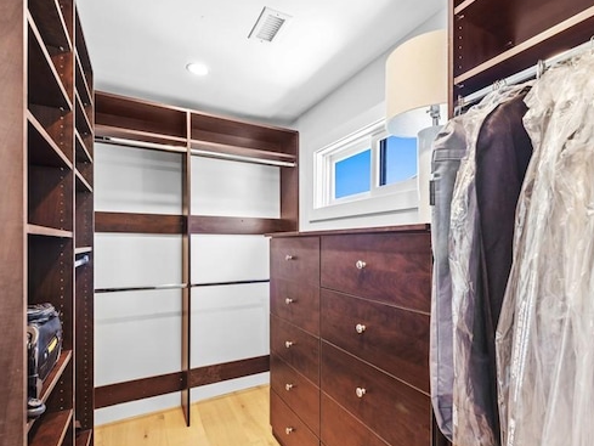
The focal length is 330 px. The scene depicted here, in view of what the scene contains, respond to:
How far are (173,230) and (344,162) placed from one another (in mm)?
1382

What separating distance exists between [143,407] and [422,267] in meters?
2.33

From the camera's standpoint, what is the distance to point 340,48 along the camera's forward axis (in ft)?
5.91

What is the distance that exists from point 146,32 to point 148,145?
70 centimetres

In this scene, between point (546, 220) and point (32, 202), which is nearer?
point (546, 220)

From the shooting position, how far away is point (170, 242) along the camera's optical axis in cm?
244

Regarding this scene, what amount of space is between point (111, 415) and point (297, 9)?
107 inches

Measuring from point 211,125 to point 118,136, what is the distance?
682mm

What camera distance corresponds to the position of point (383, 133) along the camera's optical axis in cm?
203

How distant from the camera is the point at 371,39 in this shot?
172 cm

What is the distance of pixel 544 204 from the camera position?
0.63m

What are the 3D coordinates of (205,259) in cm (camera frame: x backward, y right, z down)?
(-259, -73, 30)

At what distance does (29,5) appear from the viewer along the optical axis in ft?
3.02

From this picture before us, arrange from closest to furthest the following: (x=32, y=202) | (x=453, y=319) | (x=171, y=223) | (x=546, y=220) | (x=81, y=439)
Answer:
1. (x=546, y=220)
2. (x=453, y=319)
3. (x=32, y=202)
4. (x=81, y=439)
5. (x=171, y=223)

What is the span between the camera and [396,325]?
1.01m

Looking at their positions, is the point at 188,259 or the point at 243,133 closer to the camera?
the point at 188,259

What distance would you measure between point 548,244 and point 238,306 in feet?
7.81

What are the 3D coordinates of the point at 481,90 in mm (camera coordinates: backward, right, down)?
(-973, 543, -387)

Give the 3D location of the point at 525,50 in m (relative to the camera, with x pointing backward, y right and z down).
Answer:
(-0.81, 0.56, -0.42)

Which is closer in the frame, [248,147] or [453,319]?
[453,319]

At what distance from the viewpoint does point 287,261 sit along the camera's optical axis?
1685mm

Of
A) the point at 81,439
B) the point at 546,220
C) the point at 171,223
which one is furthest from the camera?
the point at 171,223

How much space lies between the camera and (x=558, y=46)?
816 mm
